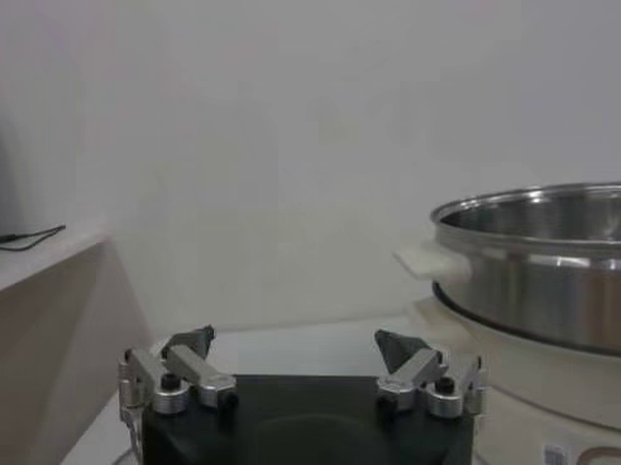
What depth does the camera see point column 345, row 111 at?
I'd estimate 66.9cm.
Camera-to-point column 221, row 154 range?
I'd say 68.4cm.
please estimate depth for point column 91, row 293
Around 73.2cm.
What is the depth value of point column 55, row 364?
Maybe 75.8cm.
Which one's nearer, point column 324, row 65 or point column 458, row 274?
It's point column 458, row 274.
